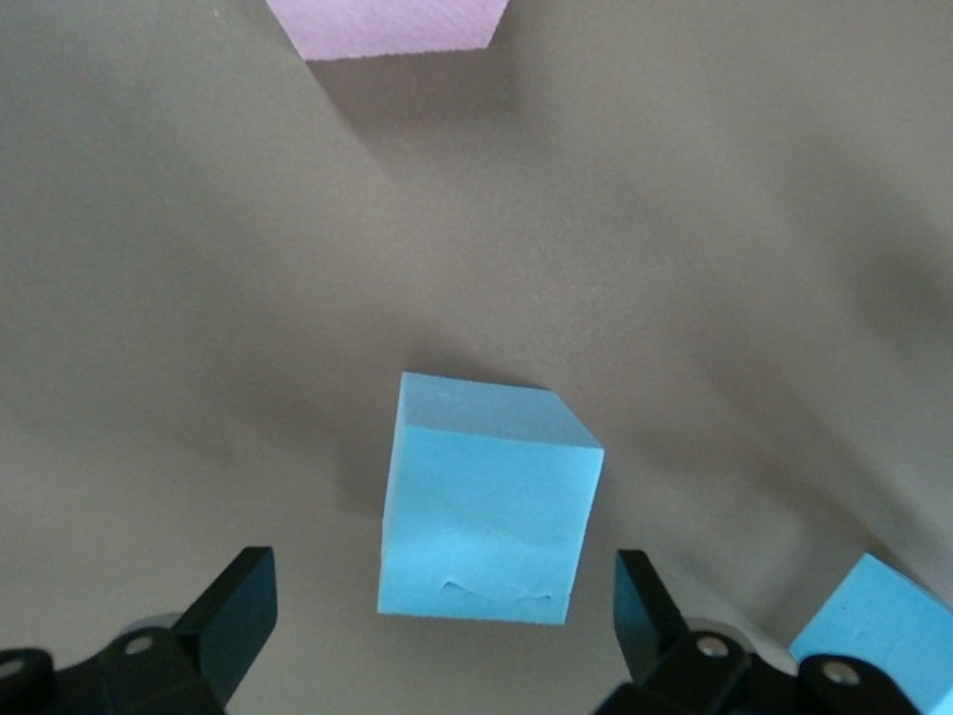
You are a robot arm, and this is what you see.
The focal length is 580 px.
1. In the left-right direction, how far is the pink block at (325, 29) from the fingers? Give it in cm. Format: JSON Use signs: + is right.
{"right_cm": -3.2}
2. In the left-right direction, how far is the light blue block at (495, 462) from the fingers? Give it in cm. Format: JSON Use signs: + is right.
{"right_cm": 1.4}
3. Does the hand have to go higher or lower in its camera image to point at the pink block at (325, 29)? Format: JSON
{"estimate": "up"}
